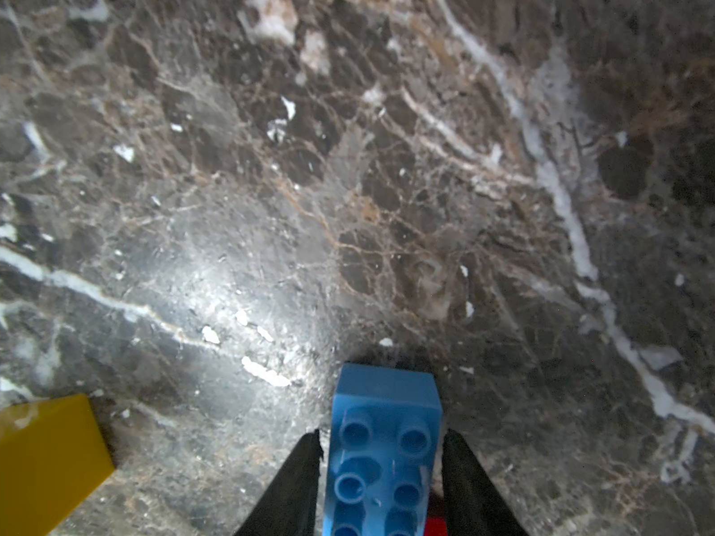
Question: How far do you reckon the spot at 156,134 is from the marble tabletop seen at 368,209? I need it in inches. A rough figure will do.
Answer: 3 inches

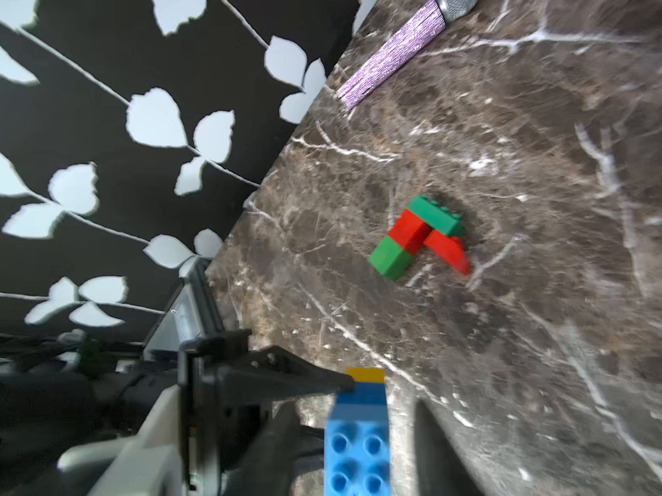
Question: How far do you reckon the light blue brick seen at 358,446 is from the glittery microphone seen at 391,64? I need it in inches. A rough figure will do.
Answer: 19 inches

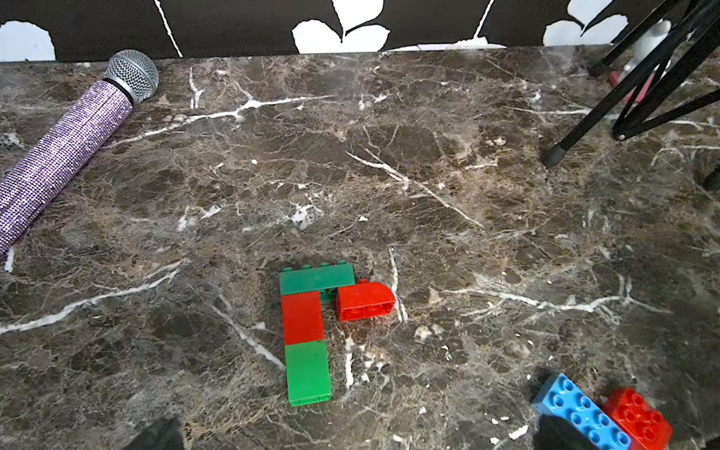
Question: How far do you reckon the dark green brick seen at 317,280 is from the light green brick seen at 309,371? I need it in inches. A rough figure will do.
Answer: 3 inches

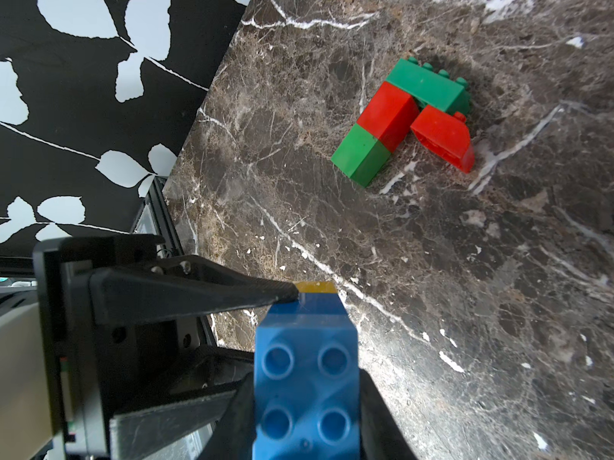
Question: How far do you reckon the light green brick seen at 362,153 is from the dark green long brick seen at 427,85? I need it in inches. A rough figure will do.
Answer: 3 inches

